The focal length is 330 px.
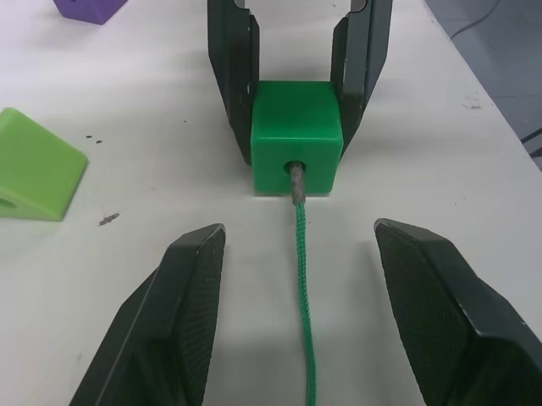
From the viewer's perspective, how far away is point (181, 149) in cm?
13.6

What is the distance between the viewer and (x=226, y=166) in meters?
0.131

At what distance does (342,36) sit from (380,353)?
0.322 ft

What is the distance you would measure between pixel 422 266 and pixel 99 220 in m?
0.108

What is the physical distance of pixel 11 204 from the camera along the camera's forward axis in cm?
11.3

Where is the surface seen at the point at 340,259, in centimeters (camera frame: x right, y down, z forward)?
(2.3, 1.9, 10.9)

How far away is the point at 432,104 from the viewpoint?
0.479 ft

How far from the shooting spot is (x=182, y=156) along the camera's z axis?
0.134 m

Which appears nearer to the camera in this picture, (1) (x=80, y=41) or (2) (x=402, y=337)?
(2) (x=402, y=337)

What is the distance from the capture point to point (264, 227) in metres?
0.116

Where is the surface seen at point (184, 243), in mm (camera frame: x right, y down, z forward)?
(-20, 10, 78)

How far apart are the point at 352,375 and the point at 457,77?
5.53 inches

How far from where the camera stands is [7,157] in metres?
0.107

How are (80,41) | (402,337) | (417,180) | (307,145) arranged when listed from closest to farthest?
(402,337)
(307,145)
(417,180)
(80,41)

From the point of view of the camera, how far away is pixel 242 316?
100 mm

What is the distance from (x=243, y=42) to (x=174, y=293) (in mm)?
83

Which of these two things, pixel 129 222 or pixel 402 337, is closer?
pixel 402 337

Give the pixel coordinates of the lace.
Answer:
(301, 253)
